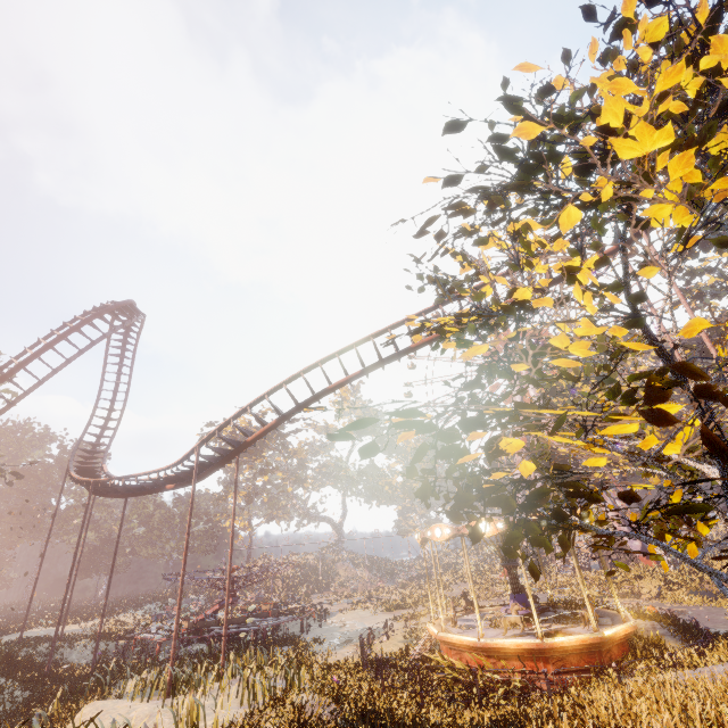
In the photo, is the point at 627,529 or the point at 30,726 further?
the point at 627,529

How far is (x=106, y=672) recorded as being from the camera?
17438 mm

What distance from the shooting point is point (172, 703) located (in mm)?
11211

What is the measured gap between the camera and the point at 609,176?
9.39ft

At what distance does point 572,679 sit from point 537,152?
608 inches

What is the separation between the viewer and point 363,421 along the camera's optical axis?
226cm

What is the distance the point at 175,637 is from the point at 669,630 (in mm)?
19289

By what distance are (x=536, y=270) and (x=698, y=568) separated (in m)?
3.01

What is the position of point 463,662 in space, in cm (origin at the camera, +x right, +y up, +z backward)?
(362, -1086, -1324)

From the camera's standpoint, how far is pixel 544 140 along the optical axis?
3037 millimetres

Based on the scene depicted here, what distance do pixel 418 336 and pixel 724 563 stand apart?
119ft

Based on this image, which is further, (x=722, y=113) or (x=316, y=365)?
(x=316, y=365)

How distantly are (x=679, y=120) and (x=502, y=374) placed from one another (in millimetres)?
3567

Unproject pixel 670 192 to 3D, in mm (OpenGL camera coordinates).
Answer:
(2474, 1382, -2938)

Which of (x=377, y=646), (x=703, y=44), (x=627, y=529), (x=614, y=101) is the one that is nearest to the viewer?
(x=614, y=101)

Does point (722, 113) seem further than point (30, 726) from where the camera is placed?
No

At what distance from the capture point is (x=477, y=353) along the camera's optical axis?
184 cm

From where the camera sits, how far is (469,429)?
202 cm

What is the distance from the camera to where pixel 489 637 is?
43.5 feet

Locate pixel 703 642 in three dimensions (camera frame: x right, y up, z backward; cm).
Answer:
(1092, -894, -1170)

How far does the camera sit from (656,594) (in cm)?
2669

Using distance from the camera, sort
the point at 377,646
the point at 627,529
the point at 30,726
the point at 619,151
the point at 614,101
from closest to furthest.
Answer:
the point at 614,101, the point at 619,151, the point at 30,726, the point at 377,646, the point at 627,529

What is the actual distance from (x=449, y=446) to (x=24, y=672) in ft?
87.2
